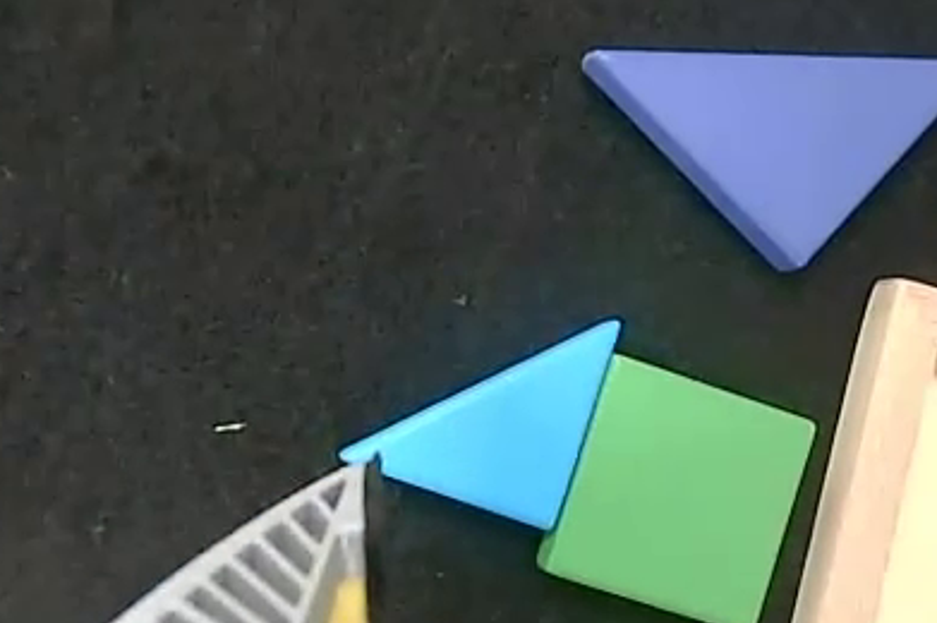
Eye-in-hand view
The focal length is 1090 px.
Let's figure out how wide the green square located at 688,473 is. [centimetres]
3.4 centimetres wide.
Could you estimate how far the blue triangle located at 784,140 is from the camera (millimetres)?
The blue triangle located at 784,140 sits about 170 millimetres away.
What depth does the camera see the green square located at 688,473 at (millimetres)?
Depth: 165 millimetres.
